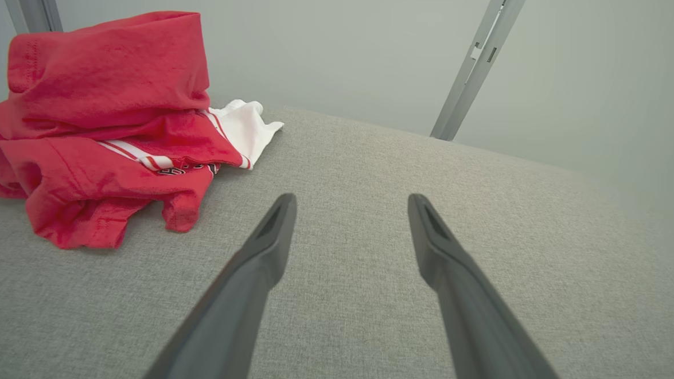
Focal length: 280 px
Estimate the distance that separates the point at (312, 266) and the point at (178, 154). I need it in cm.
Best guess: 15.6 cm.

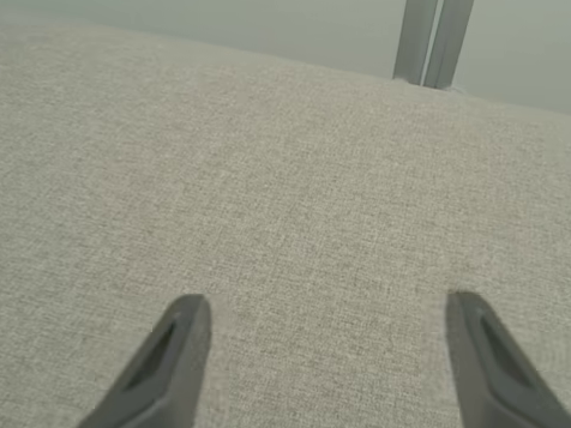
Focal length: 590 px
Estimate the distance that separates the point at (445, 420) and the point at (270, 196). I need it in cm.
Best guess: 14.2 cm.

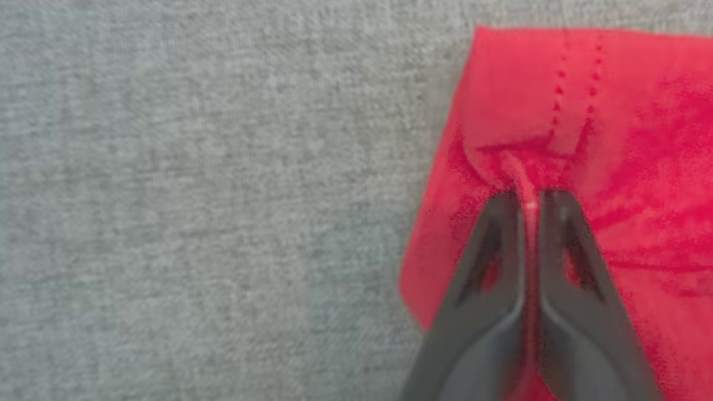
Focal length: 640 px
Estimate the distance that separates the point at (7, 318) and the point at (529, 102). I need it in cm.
Best guess: 9.2 cm.

